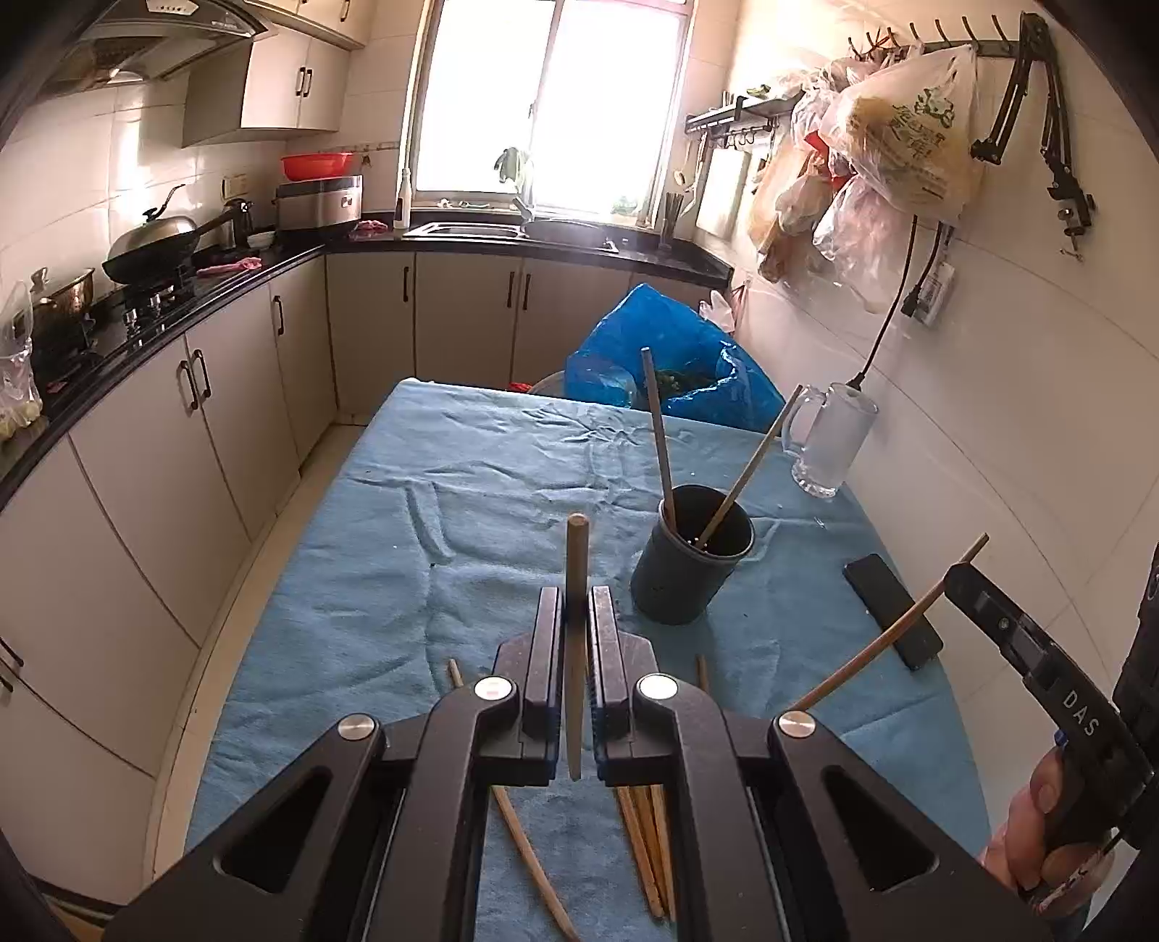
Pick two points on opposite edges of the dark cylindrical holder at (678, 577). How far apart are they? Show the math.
Actual span ≈ 12.4 cm
Edge pixels: (667, 624), (719, 491)
Apparent span = sqrt((719 - 667)^2 + (624 - 491)^2) = 143 px
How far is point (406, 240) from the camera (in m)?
1.26
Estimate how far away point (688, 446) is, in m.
0.61
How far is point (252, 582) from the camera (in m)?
1.06
